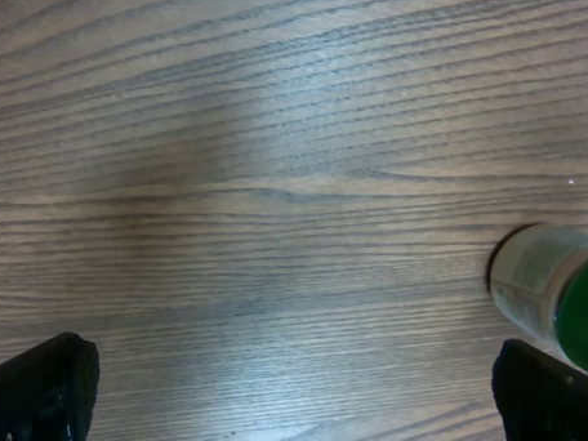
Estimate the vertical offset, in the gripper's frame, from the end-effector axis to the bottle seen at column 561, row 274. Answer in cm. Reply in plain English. Shift 4.9 centimetres down.
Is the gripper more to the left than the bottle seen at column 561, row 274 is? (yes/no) yes
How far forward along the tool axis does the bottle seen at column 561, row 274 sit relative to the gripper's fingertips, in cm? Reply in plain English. The bottle seen at column 561, row 274 is 10.3 centimetres ahead.
